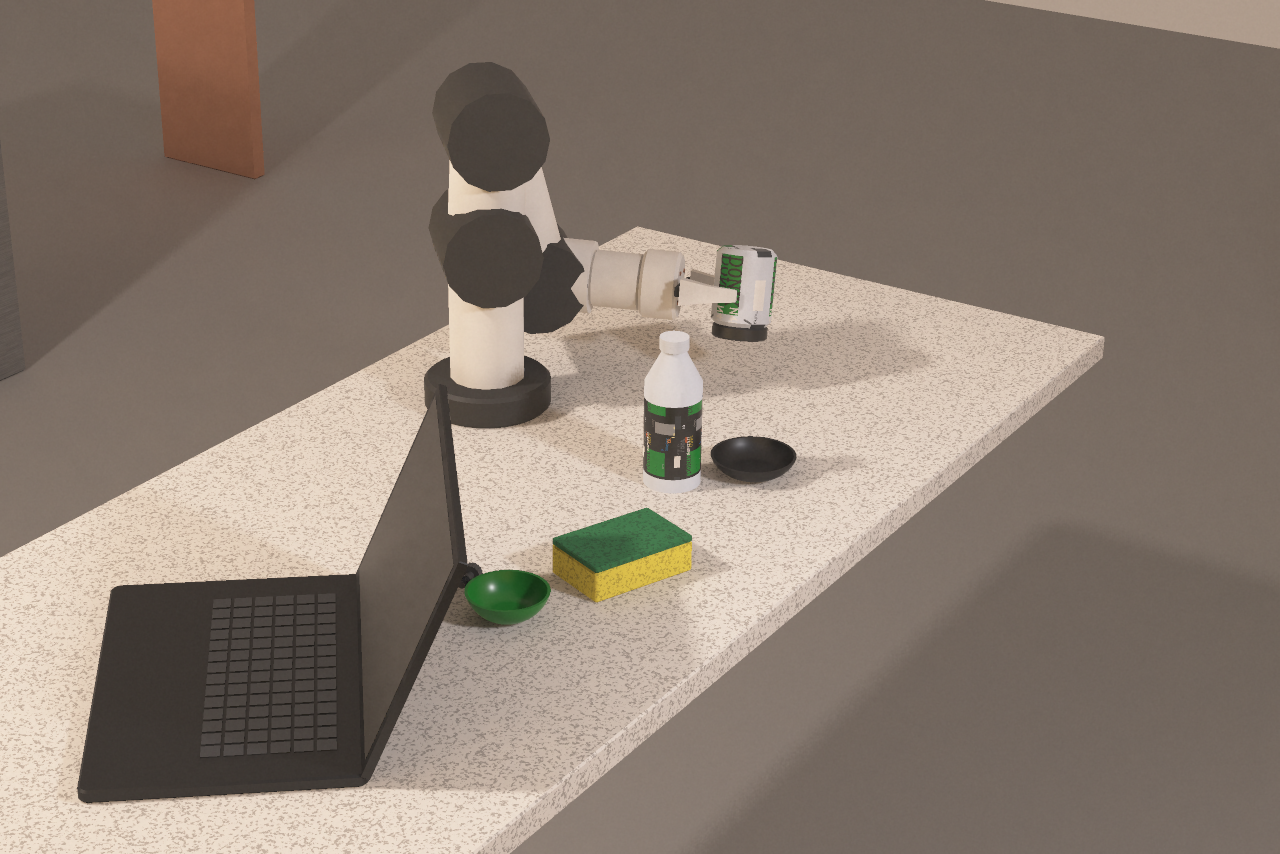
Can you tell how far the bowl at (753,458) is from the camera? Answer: I'd say 2.41 metres.
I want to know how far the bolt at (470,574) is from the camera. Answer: I'd estimate 2.16 metres.
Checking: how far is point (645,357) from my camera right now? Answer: 2.66 metres or so.
